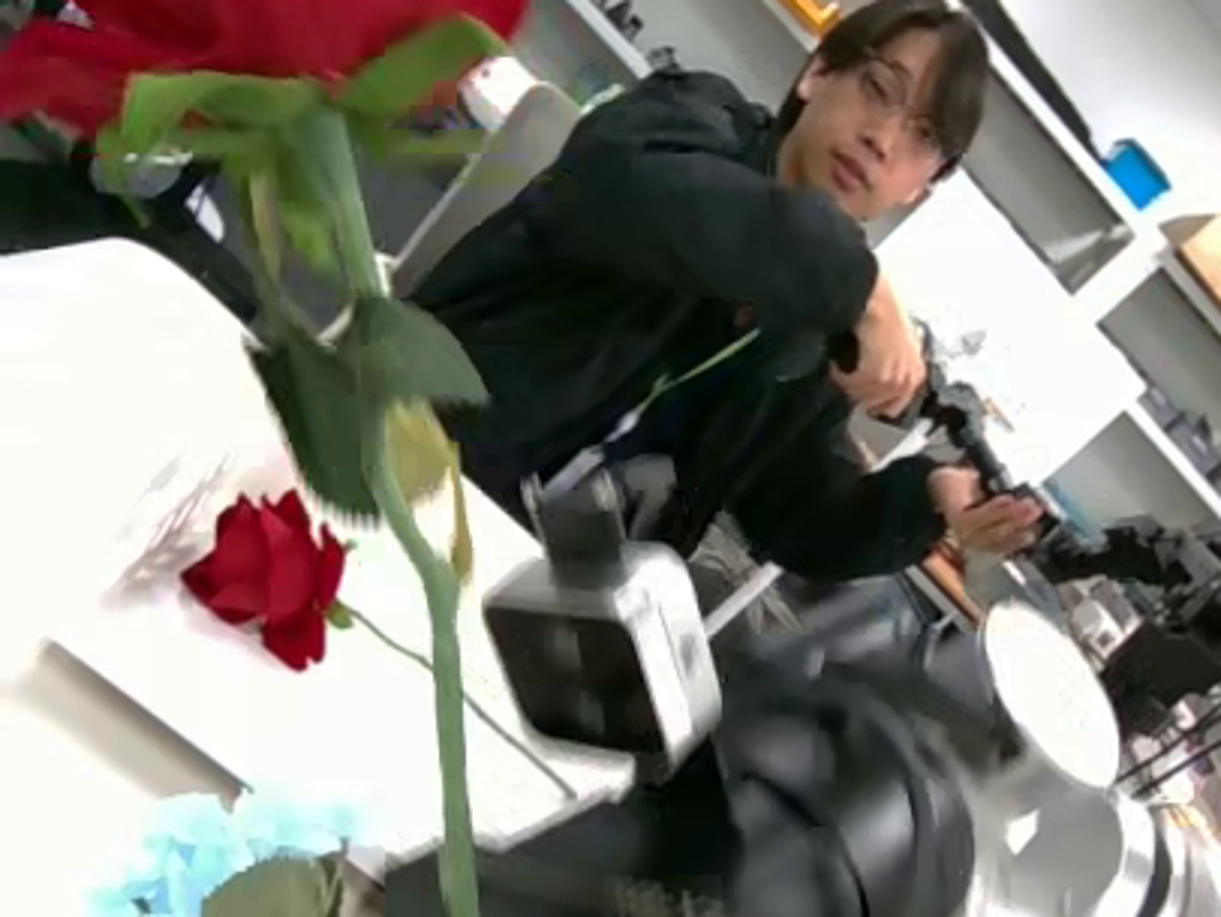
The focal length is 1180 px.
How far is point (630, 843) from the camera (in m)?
0.261
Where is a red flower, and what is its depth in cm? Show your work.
Location: (272, 563)
Endpoints: (218, 528), (333, 606)
Size in the image = sqrt((333 - 218)^2 + (606 - 528)^2) = 139 px
Real size ≈ 7.6 cm
Depth = focal length * real size / size in the image = 1180 * 7.6 / 139 = 64.5 cm
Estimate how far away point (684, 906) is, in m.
0.233
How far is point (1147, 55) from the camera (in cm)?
369.0
